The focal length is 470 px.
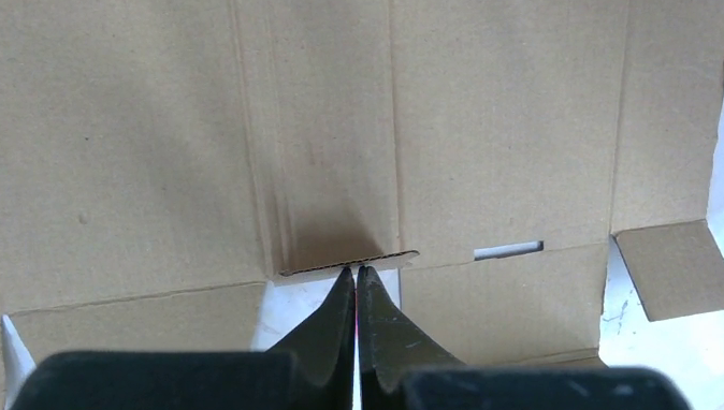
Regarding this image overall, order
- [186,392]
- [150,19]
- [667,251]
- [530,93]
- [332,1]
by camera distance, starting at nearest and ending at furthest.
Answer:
1. [186,392]
2. [150,19]
3. [332,1]
4. [530,93]
5. [667,251]

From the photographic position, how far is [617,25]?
17.2cm

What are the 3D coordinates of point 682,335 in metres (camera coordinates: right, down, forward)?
(0.154, 0.063, 0.219)

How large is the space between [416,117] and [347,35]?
36 millimetres

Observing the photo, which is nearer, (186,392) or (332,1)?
(186,392)

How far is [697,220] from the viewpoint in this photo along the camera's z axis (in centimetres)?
20.2

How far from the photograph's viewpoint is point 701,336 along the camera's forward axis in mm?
222

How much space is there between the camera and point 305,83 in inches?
5.45

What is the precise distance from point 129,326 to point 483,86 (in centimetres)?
14.7

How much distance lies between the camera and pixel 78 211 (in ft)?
0.458

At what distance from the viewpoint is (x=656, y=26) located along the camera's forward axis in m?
0.175

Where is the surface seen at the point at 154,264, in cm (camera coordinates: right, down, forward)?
(-6.5, 1.9, 14.4)

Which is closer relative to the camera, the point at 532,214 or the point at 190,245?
the point at 190,245

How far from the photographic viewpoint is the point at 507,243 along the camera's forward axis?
0.185 metres

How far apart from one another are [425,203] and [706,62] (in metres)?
0.126

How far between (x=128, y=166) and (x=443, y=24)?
111 mm

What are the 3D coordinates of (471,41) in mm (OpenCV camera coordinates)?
(38, -57, 163)

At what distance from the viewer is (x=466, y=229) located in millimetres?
179

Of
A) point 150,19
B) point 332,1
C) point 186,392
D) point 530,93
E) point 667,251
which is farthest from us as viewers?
point 667,251

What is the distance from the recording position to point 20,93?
128 mm

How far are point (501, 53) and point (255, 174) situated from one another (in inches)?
3.82

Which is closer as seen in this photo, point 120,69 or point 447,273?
point 120,69

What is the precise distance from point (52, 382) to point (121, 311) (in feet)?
0.436
